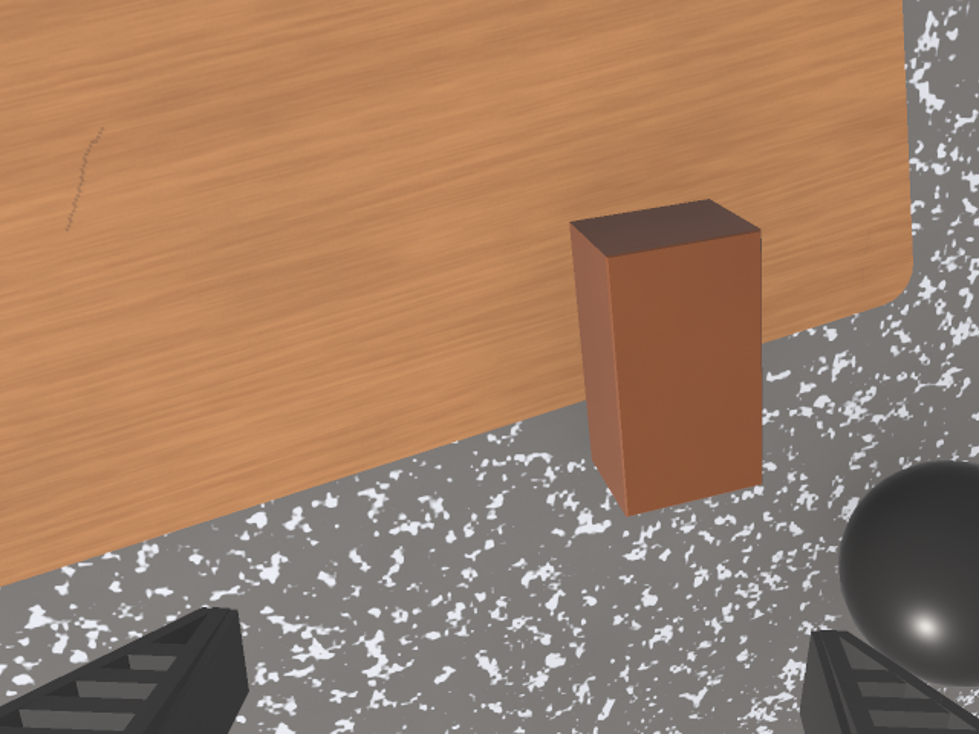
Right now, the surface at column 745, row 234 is 11.5 cm from the gripper tips.
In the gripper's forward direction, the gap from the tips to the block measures 9.2 cm.
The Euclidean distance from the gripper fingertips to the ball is 15.2 cm.
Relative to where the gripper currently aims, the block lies 2.8 cm right and 1.5 cm up.
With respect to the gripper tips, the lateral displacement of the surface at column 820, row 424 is 7.8 cm right.
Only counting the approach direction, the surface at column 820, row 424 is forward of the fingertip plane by 14.5 cm.
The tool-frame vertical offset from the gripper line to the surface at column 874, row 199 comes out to 4.0 cm up.
